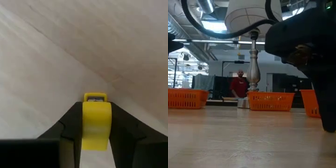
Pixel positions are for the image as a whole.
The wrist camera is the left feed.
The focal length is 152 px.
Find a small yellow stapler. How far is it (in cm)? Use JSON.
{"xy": [95, 118], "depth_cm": 8.6}
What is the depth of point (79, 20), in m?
0.094
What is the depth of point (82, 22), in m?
0.094
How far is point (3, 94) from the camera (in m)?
0.110
